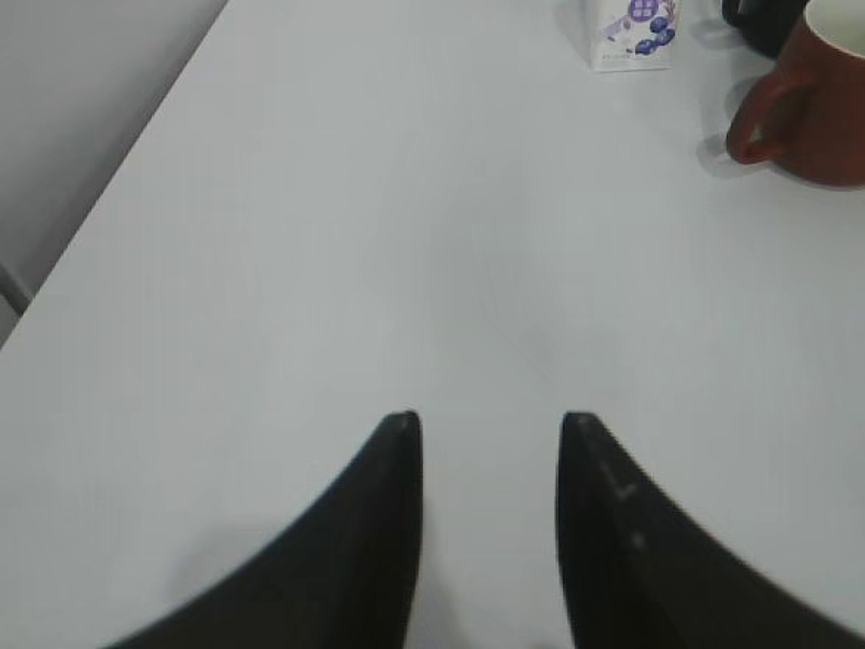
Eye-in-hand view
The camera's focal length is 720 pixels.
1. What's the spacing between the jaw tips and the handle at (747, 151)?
Approximately 347 mm.
